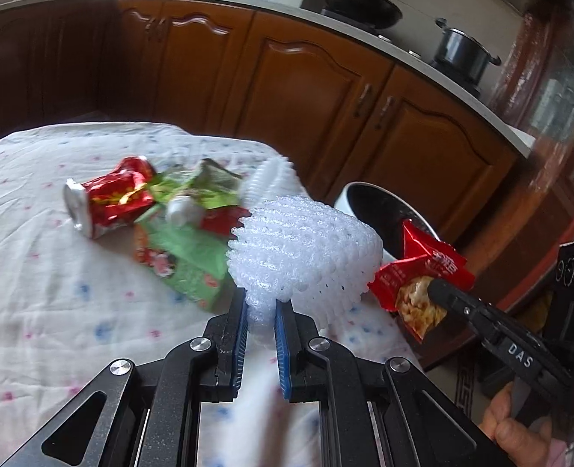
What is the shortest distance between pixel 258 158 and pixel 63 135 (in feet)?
1.320

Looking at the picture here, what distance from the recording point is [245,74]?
751 millimetres

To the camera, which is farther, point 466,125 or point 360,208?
point 466,125

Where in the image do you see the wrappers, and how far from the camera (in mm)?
[185,220], 190 mm

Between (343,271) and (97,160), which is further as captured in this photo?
(97,160)

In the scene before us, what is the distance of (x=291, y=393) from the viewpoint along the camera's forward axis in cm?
6.8

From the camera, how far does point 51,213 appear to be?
18.8 centimetres

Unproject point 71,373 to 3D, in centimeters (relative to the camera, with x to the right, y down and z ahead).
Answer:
(-14.3, 9.9, 11.6)

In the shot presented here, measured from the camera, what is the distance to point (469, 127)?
0.562m

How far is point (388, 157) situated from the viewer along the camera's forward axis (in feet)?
2.367

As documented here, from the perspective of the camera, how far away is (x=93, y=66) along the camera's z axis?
0.893m

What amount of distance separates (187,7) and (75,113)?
0.879 meters

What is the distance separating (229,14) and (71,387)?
0.991 m

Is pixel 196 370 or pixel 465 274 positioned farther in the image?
pixel 465 274

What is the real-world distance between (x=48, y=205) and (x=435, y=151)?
2.771 feet

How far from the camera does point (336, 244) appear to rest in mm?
132

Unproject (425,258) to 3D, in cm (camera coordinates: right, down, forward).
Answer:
(10.3, 1.9, 17.6)

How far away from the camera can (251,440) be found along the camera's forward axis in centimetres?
13.6
